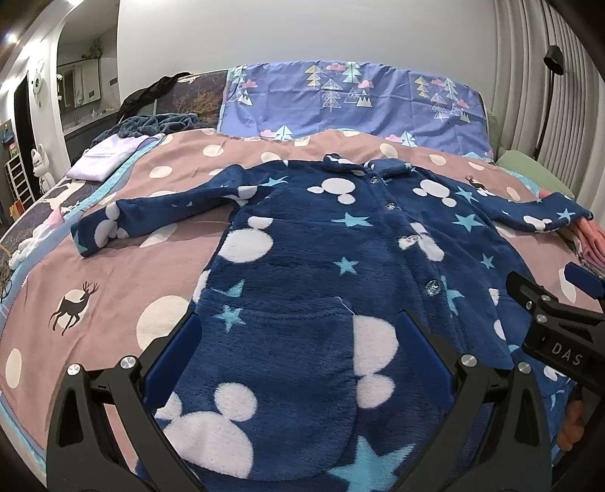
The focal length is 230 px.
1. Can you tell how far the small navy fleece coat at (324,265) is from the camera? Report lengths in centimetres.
24.2 centimetres
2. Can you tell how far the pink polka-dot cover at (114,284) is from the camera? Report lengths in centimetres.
24.6 centimetres
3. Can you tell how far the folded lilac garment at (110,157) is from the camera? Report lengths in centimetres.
56.6 centimetres
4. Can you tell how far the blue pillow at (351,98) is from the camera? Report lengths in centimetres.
96.4 centimetres
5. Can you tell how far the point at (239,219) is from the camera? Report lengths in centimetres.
30.4 centimetres
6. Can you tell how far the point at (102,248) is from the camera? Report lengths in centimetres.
31.1 centimetres
